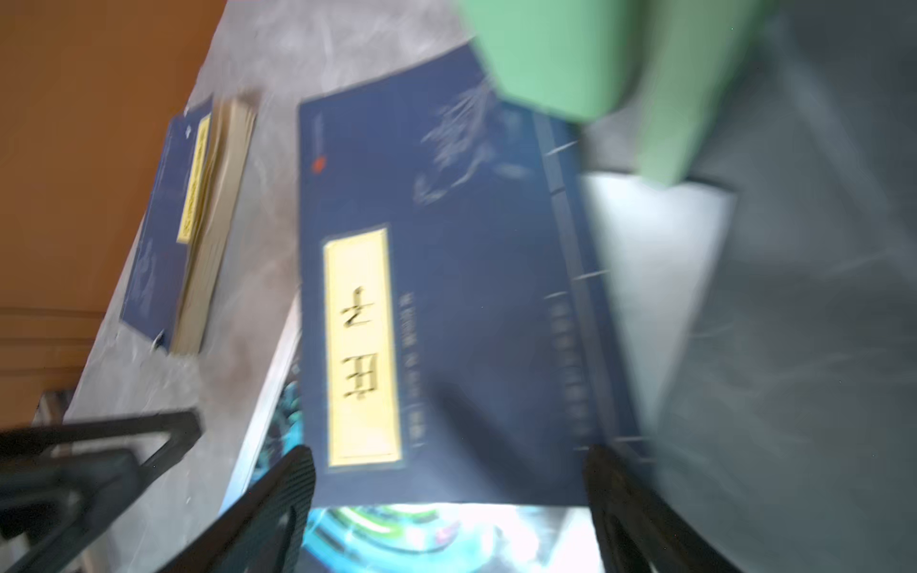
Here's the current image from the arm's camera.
[request] In the approach direction, what's the distance between the fingertips and the navy book at pixel (x=463, y=388)? Tell me briefly.
[reply] Roughly 3.1 cm ahead of the tips.
[request] Under 3 cm from my fingertips to the yellow label at pixel (x=364, y=422)? Yes or no?
[reply] No.
[request] Estimate how far the navy book at pixel (x=463, y=388) sits to the left or right of the gripper tips. Tell me briefly.
[reply] Probably 0.7 cm right.
